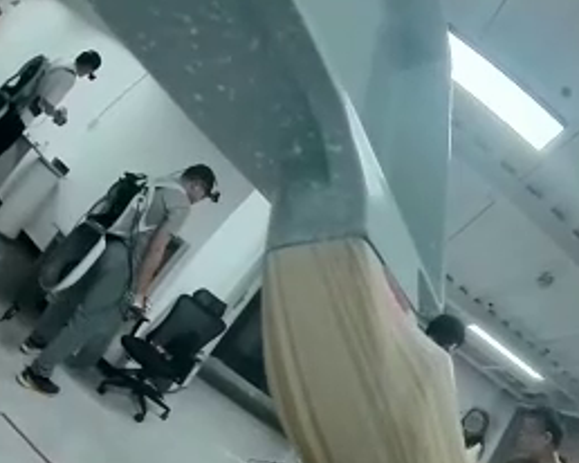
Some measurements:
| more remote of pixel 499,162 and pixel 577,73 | Pixel 499,162 |
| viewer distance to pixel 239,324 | 16.7 feet |
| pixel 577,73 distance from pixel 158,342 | 11.2 feet |
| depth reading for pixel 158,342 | 9.6 feet |
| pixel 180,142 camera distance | 11.0 feet |
